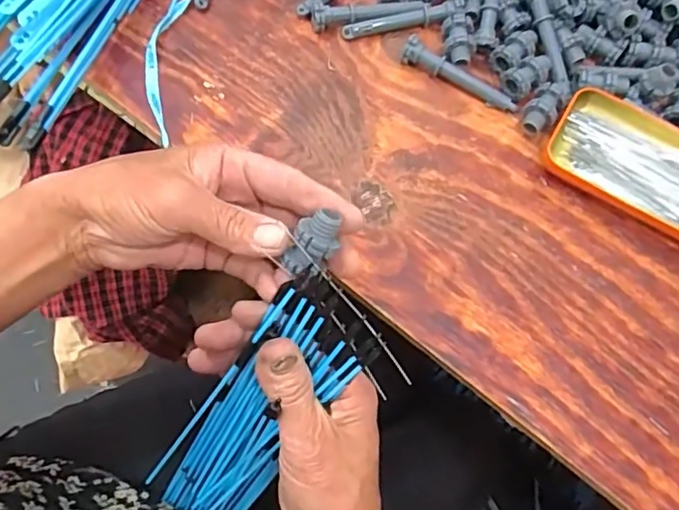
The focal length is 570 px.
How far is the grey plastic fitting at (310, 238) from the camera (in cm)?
28.3
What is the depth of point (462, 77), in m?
0.411
